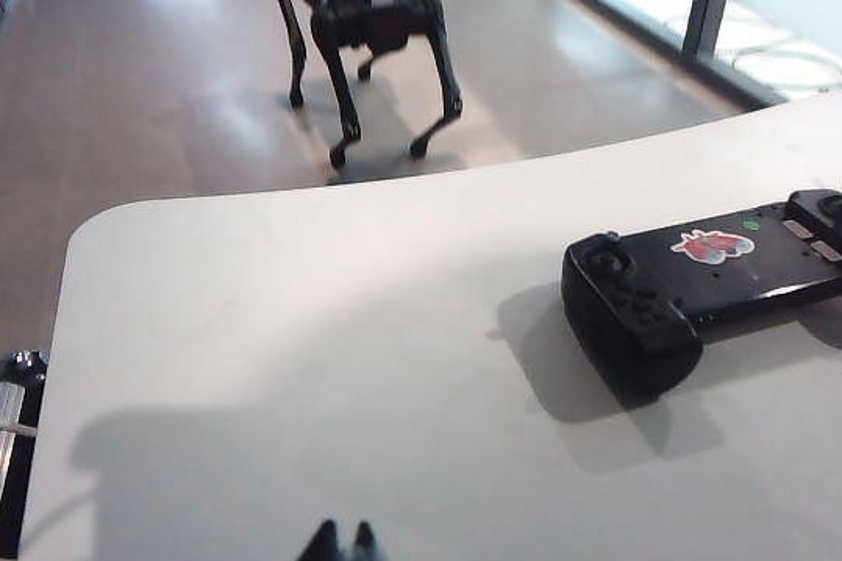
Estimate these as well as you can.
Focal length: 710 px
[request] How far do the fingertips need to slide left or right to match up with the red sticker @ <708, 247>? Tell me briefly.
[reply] About 19.4 cm to the right, I think.
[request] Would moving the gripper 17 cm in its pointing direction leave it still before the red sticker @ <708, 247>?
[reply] yes
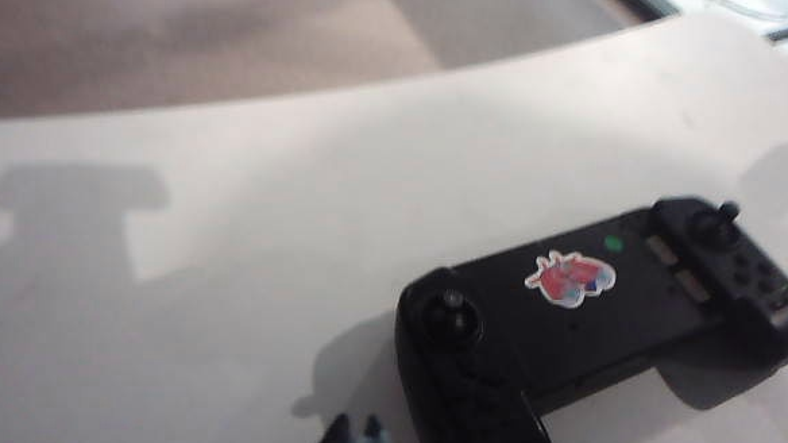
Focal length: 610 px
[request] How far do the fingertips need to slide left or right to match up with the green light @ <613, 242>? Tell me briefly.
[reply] About 12.1 cm to the right, I think.
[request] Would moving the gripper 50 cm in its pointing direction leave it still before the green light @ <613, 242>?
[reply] no
